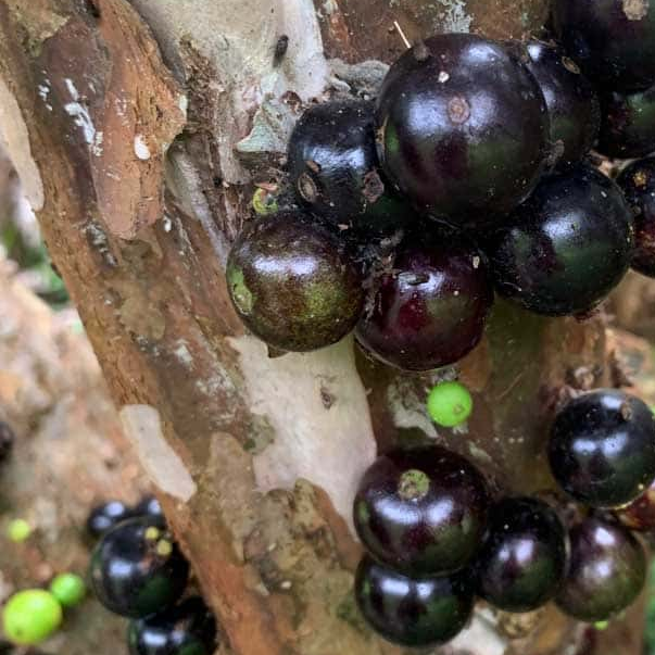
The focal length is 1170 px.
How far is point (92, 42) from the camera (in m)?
0.17
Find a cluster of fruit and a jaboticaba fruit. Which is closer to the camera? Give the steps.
Cluster of fruit: at (526, 533), depth ~ 20.0 cm
Jaboticaba fruit: at (462, 128), depth ~ 15.2 cm
Comparison: 15.2 < 20.0
Closer to the camera: jaboticaba fruit
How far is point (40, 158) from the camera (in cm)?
18.1
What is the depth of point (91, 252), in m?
0.18
